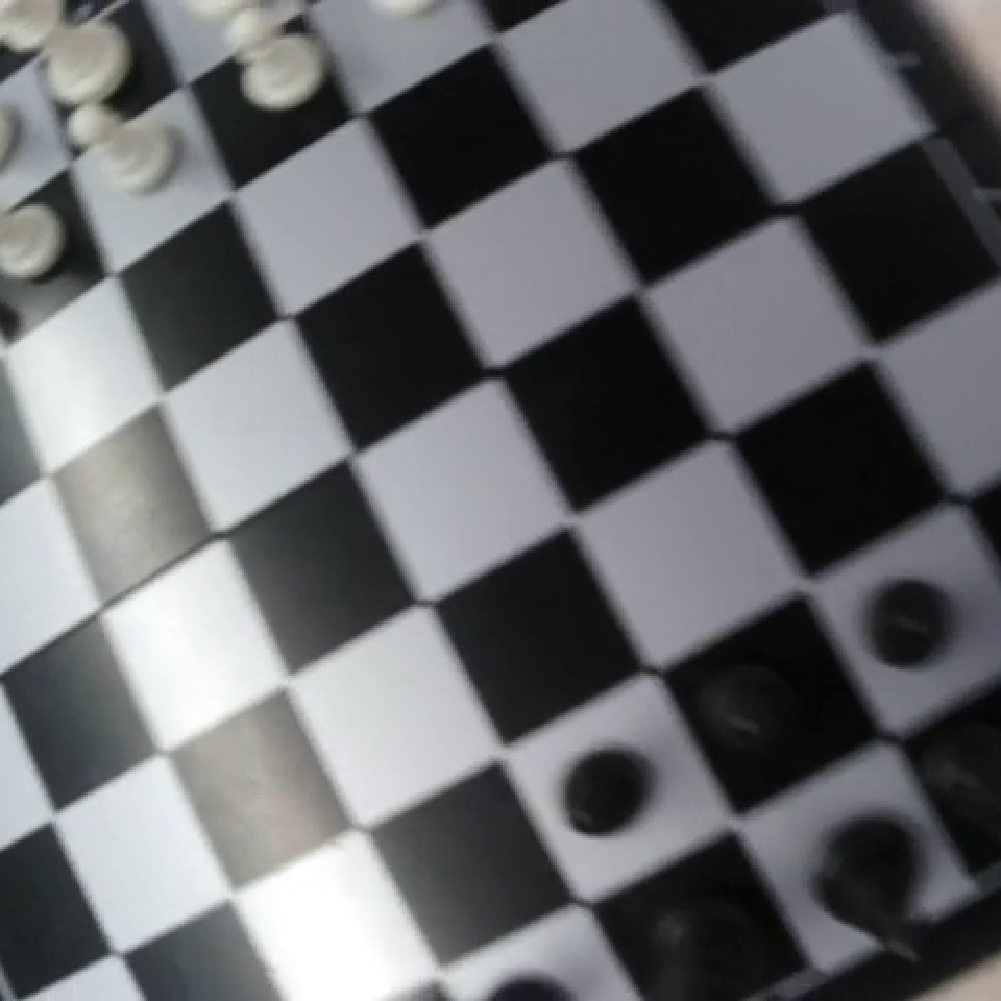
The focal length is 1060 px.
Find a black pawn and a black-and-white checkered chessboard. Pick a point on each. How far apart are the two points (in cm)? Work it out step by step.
Black pawn: pixel (605, 791), depth ≈ 18.7 cm
Black-and-white checkered chessboard: pixel (526, 384), depth ≈ 19.9 cm
Gap in the image plane ≈ 7.5 cm
Depth gap = 19.9 − 18.7 = 1.2 cm
Straight-line distance = √(gap in the image plane² + depth gap²) = √(7.5² + 1.2²) = 7.6 cm
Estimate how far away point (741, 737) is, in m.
0.186
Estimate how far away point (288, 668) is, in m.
0.198
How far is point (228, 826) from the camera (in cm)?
19.6
